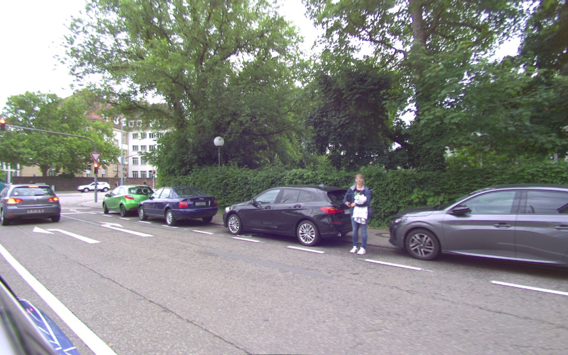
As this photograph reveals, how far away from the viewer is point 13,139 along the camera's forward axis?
4359cm

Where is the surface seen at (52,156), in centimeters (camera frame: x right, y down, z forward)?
(-3399, -285, 4420)

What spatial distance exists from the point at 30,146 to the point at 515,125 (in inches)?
2208

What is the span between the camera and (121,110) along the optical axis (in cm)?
2062

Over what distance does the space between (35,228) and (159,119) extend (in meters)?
12.6

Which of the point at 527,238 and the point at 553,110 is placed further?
the point at 553,110

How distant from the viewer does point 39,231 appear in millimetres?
9271

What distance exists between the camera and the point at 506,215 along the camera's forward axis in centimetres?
498

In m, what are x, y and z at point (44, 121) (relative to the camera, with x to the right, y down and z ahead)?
(-37.03, -8.40, 46.52)

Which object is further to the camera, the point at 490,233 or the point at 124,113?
the point at 124,113

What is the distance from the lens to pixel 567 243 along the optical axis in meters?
4.46

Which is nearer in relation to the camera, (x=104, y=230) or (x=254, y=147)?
(x=104, y=230)

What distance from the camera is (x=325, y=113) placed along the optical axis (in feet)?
33.9

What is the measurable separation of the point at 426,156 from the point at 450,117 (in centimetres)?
363

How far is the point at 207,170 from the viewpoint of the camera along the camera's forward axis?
16.8m

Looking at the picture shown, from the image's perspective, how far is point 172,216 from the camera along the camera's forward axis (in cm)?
1030

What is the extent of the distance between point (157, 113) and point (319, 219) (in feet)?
60.3

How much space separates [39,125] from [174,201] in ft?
167

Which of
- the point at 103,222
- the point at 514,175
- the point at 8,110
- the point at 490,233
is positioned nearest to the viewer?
the point at 490,233

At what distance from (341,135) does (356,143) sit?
3.13 metres

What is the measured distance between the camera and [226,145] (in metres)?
18.2

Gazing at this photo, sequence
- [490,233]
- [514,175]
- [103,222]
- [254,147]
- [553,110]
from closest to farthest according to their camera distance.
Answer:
[490,233]
[514,175]
[553,110]
[103,222]
[254,147]

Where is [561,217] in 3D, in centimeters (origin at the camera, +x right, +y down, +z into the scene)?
(434, 61, 455)
